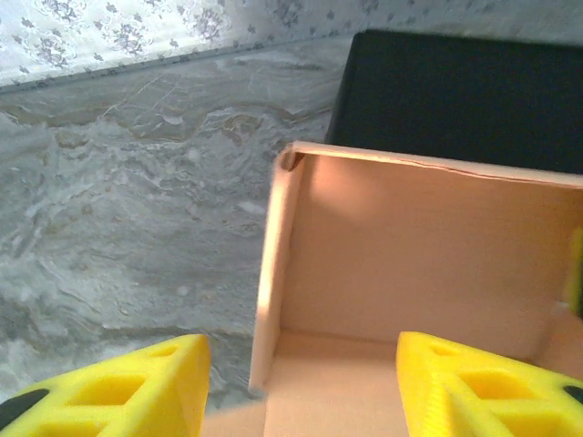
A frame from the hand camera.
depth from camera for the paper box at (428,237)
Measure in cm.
17.2 centimetres
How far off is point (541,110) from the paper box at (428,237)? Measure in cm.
26.2 centimetres
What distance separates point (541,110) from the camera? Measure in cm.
33.7 centimetres
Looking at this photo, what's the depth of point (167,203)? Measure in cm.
41.4 centimetres
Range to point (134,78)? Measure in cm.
51.8 centimetres
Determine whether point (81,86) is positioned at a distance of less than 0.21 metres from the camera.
no
